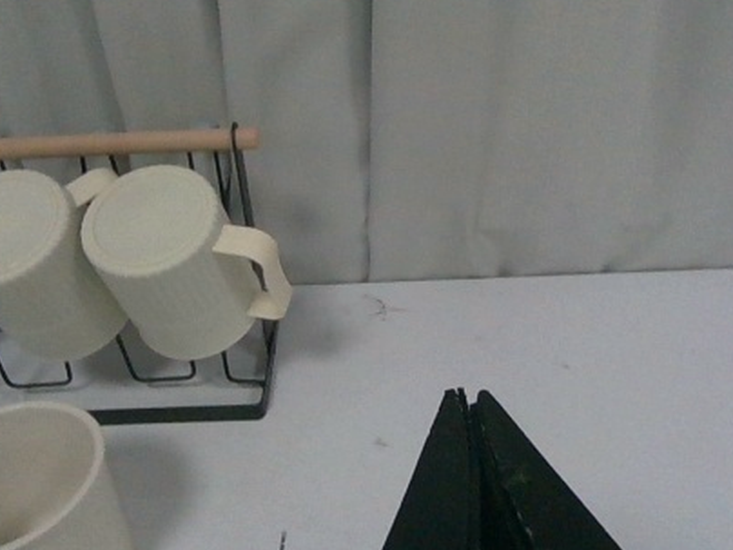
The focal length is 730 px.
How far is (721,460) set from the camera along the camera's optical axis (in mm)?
443

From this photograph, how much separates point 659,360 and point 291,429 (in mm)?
266

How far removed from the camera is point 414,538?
7.2 centimetres

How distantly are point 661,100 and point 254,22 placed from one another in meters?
0.28

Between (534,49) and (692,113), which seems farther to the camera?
(692,113)

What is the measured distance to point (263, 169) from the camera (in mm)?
522

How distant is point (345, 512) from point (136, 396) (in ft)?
0.57

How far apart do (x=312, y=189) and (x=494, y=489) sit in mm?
468

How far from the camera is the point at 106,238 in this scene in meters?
0.38

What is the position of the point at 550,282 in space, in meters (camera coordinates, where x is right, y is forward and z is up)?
(0.154, 0.604, -0.006)

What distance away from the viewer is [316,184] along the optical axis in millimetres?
531

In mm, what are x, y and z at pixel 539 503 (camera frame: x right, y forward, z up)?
(18, 76, -24)

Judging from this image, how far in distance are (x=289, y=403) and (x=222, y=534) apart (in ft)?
0.35

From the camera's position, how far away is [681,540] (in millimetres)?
398

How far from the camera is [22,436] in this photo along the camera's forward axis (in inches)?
14.96

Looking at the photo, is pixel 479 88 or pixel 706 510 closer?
pixel 706 510

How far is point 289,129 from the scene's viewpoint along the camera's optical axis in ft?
1.63

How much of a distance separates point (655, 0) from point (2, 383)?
507 millimetres

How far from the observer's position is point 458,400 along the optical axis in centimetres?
10.2

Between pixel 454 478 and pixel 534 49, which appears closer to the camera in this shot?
pixel 454 478

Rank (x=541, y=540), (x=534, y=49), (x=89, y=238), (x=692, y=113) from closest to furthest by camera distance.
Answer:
(x=541, y=540)
(x=89, y=238)
(x=534, y=49)
(x=692, y=113)

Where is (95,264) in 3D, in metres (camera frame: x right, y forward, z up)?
(-0.141, 0.379, 0.006)

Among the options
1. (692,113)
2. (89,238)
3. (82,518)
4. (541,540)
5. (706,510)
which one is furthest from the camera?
(692,113)
